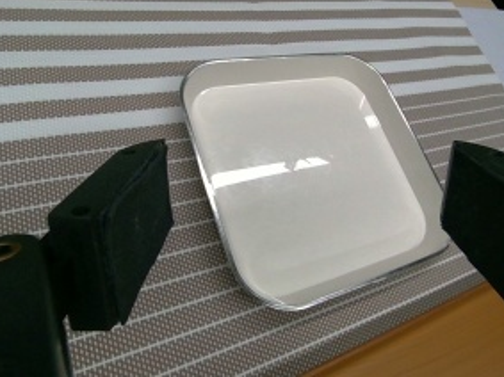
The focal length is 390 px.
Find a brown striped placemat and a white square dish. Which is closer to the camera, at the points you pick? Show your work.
Brown striped placemat: pixel (54, 52), depth ≈ 21.9 cm
White square dish: pixel (323, 187), depth ≈ 24.1 cm
Comparison: 21.9 < 24.1
Closer to the camera: brown striped placemat
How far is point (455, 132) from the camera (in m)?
0.311
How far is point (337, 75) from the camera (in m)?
0.284
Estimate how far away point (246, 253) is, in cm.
20.3
